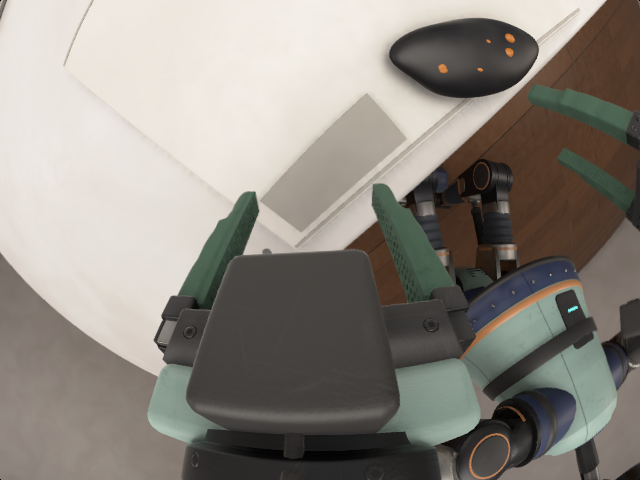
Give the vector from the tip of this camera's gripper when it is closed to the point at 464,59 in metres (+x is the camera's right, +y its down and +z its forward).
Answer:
(0.139, -0.138, -0.015)

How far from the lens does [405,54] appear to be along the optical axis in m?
0.162

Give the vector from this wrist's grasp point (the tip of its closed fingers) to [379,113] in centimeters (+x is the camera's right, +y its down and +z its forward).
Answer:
(6.5, -9.9, 5.2)

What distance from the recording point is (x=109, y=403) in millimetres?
1362

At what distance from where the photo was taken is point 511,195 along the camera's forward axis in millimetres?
1071

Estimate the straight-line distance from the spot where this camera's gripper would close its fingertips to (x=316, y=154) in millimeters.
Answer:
100

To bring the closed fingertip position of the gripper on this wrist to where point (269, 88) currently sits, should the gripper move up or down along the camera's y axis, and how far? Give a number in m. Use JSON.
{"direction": "up", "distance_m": 0.121}

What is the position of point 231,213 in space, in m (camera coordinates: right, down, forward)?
(-0.053, -0.016, 0.136)

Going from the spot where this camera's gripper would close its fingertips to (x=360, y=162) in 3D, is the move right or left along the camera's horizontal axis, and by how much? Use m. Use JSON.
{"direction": "right", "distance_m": 0.048}

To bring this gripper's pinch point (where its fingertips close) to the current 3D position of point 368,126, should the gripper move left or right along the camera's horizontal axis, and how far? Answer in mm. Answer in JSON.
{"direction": "right", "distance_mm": 54}

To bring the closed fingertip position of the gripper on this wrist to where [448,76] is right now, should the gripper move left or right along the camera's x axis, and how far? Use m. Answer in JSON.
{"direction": "right", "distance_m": 0.123}

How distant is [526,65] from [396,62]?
6.18 inches

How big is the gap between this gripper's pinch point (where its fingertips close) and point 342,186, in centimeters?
11.0

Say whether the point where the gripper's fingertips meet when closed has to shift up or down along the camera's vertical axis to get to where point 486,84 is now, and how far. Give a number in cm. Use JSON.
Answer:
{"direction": "up", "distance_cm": 12.3}

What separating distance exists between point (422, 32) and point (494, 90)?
0.309 feet

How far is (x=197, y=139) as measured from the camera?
0.231 meters

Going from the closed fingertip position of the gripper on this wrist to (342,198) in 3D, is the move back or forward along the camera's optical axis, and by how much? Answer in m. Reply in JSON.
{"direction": "forward", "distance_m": 0.113}

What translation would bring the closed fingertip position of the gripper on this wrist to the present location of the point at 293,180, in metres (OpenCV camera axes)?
(-0.026, -0.036, 0.096)

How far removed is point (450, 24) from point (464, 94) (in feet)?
0.246

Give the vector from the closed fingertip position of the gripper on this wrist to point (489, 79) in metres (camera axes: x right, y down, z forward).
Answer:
(0.171, -0.128, -0.009)
